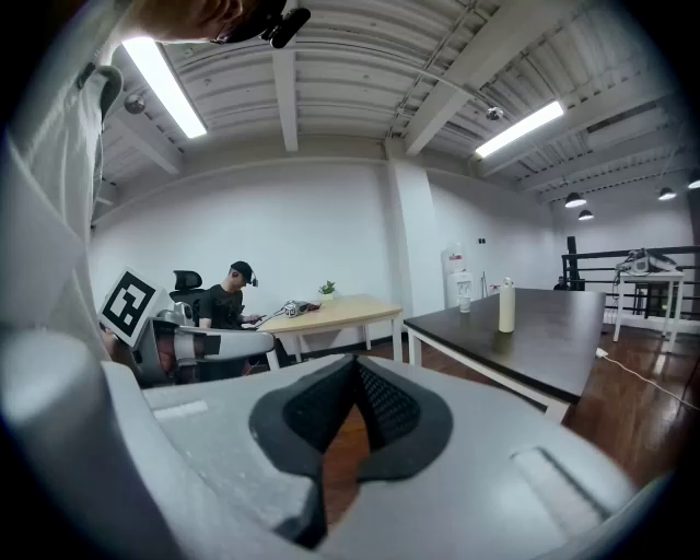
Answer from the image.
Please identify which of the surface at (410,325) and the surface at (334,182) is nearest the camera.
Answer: the surface at (410,325)
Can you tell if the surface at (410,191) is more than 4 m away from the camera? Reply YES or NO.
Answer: NO
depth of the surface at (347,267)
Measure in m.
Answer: 2.04 m
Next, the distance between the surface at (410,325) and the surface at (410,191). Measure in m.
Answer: 1.85 m
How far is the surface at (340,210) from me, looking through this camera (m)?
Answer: 1.99 m
